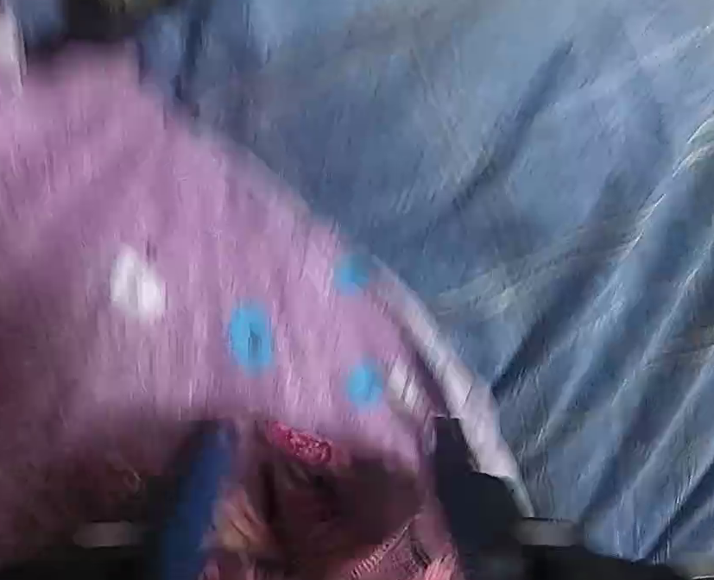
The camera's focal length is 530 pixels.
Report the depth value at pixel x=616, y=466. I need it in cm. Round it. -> 38 cm.
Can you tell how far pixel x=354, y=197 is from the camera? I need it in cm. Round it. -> 23 cm.
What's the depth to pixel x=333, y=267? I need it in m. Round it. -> 0.18 m.
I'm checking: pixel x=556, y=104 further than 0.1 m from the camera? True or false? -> True.
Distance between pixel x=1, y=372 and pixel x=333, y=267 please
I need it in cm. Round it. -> 12 cm.
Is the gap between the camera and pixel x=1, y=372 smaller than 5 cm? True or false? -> False.
